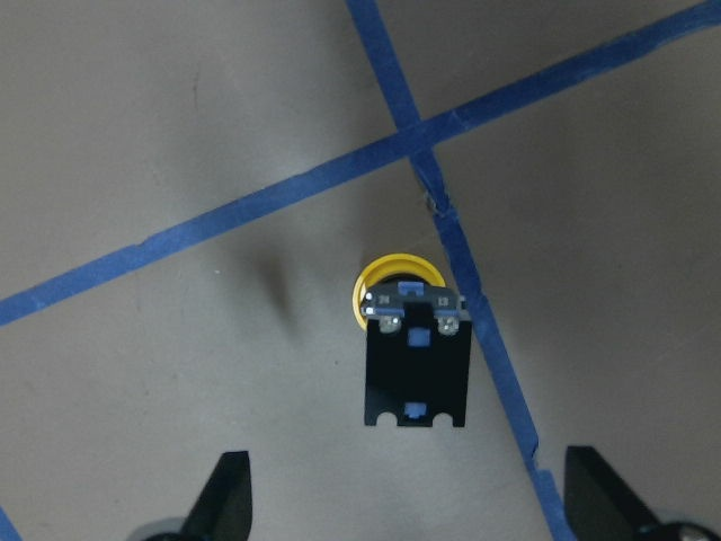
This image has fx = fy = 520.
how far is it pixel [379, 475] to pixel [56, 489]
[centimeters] About 15 cm.
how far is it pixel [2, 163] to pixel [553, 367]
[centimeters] About 24 cm.
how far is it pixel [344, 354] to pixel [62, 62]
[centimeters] About 16 cm.
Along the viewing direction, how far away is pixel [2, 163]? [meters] Maybe 0.20 m.
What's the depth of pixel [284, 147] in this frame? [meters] Roughly 0.20 m from the viewpoint.
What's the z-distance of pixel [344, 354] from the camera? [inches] It's 9 in away.
